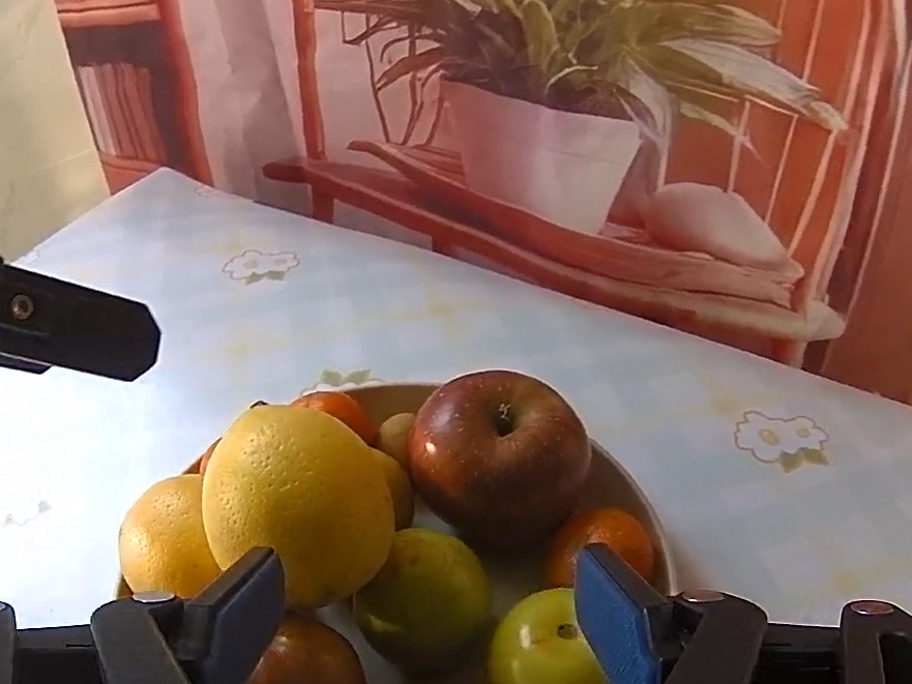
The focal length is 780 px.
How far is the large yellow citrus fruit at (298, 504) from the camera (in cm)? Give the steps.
Physical size ≈ 5.7 cm
Edges: (212, 455), (386, 554)
Apparent size = √((386 − 212)² + (554 − 455)²) = 200 px
Depth = focal length × physical size / apparent size = 780 × 5.7 / 200 = 22.2 cm
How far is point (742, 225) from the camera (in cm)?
42.5
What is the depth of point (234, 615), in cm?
10.1
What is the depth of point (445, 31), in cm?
45.6
